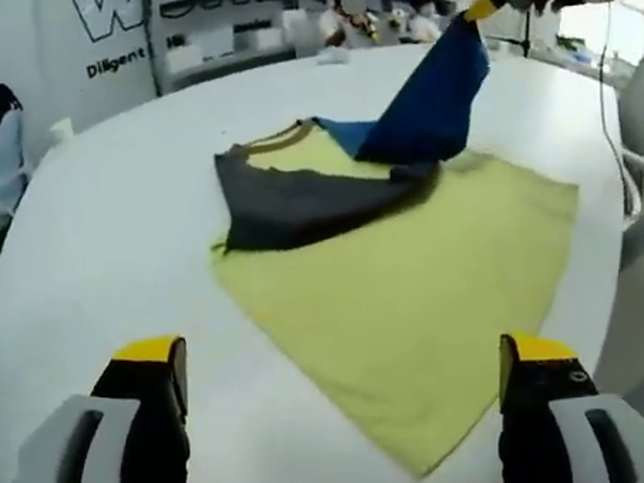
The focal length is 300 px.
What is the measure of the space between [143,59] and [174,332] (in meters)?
2.598

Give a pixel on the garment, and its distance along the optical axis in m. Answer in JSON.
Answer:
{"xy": [389, 248], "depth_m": 0.255}

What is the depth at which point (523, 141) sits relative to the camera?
1.300ft

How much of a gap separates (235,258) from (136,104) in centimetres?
251.8

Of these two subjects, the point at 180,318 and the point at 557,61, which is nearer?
the point at 180,318

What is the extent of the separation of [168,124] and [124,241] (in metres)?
0.408

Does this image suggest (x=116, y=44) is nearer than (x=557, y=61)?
Yes

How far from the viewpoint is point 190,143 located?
1.572 feet

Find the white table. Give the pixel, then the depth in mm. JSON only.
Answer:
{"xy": [104, 232], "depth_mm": 305}

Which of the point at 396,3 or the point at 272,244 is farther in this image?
the point at 396,3

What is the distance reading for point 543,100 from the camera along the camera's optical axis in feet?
1.938

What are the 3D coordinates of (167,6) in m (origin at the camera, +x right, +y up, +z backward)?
(-1.273, 1.736, -1.580)

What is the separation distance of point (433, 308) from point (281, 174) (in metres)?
0.232

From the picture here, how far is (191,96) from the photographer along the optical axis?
772 millimetres

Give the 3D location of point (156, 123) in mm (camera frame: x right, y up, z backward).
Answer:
(-411, 269, -615)

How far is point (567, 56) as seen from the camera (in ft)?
6.417

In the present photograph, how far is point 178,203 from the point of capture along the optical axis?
338 millimetres

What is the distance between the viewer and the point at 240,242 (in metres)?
0.264

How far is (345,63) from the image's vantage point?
37.46 inches

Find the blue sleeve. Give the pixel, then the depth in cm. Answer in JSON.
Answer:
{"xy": [436, 97], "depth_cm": 31.5}
